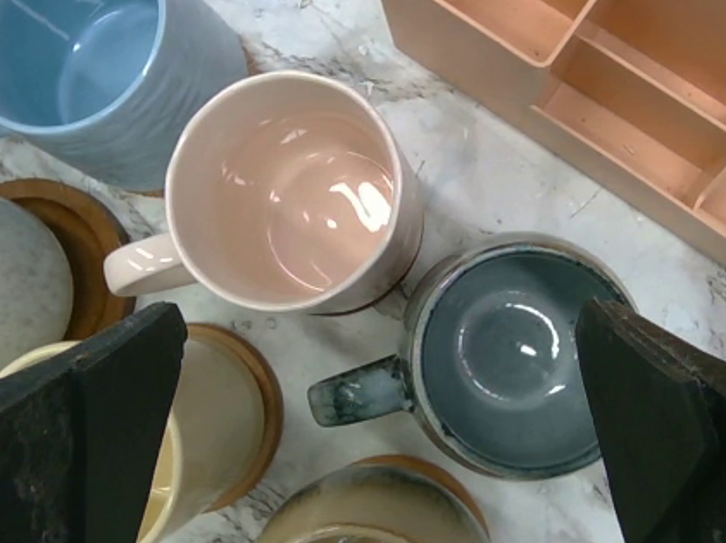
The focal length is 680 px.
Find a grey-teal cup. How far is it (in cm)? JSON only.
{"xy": [485, 366], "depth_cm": 25.1}
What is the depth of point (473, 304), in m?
0.246
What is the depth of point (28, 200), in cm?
34.1
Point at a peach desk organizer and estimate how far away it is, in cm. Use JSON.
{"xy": [723, 174], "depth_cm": 27.1}
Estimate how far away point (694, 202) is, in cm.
28.3
